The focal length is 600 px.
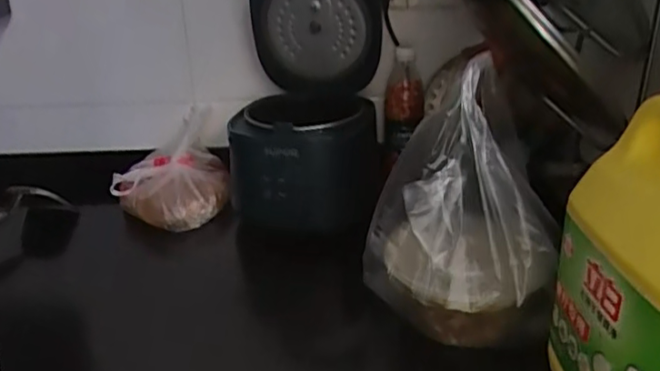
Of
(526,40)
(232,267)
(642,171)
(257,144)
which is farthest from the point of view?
(232,267)

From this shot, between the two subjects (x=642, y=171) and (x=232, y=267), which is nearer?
(x=642, y=171)

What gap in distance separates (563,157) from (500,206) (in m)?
0.261

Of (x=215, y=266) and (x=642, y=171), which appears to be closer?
(x=642, y=171)

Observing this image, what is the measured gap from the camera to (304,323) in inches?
34.67

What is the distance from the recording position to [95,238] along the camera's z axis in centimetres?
89.0

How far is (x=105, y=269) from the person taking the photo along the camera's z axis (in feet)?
2.952

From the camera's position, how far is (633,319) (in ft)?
1.350

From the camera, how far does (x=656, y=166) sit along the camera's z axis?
0.450 meters

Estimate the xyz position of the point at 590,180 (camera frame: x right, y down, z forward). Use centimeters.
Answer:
(21.5, -0.4, 49.6)

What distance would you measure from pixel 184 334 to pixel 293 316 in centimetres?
17.3

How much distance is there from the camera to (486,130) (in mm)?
553

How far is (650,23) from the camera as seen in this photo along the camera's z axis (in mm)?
640

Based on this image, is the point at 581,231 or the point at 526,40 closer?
the point at 581,231

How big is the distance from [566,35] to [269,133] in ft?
1.333

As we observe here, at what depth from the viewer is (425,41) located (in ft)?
2.640

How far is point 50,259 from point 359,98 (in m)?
0.523

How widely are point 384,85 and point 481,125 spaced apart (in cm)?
35.7

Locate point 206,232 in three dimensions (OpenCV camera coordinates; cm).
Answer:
(-17.8, 6.8, 86.7)

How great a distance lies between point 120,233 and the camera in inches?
34.87

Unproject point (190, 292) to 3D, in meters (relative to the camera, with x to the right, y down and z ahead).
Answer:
(-0.208, 0.159, 0.894)

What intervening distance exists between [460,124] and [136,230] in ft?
1.711

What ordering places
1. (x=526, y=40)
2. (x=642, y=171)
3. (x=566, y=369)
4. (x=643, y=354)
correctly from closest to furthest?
1. (x=643, y=354)
2. (x=642, y=171)
3. (x=566, y=369)
4. (x=526, y=40)
